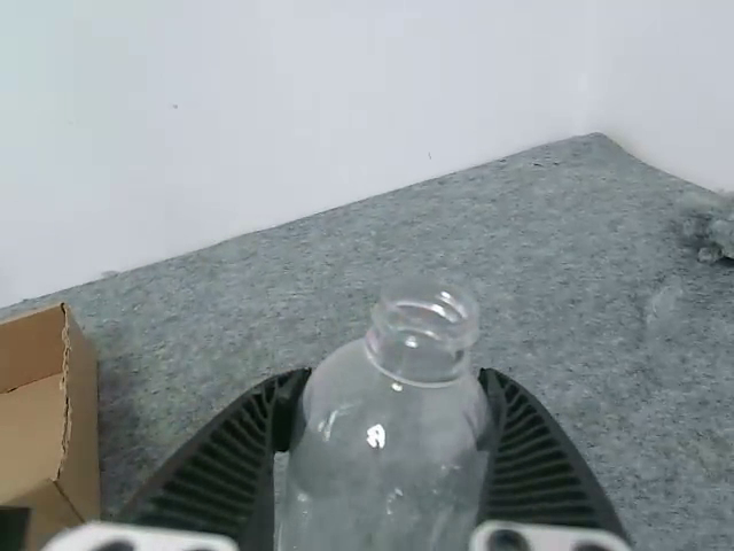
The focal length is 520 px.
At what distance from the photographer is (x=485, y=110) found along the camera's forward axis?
54.4cm

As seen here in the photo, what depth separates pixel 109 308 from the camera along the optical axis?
426mm

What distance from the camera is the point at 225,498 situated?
0.275 feet

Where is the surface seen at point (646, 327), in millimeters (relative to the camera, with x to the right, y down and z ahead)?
(175, 34, 339)

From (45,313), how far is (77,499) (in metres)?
0.142

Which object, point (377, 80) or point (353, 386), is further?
point (377, 80)

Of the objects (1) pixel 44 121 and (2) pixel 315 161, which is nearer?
(1) pixel 44 121

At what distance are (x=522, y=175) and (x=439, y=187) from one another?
8.8 centimetres

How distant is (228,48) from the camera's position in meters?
0.416

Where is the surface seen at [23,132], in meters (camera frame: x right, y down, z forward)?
(-0.266, -0.107, 0.387)

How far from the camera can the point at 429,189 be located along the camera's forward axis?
0.539 meters

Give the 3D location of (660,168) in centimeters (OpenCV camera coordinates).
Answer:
(28.9, -11.1, 53.4)

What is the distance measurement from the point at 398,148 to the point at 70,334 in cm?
33.4

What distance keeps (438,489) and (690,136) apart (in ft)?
1.670

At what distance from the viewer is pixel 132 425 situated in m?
0.319

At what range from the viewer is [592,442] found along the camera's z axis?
0.275 m

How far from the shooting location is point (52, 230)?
42.9cm

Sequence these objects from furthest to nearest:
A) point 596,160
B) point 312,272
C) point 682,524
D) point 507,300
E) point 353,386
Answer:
point 596,160
point 312,272
point 507,300
point 682,524
point 353,386

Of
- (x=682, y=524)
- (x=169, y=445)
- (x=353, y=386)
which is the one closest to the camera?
(x=353, y=386)

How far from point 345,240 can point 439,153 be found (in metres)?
0.154

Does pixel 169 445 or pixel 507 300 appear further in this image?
pixel 507 300

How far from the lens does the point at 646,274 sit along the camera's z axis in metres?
0.387

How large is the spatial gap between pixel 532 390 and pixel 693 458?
0.279ft
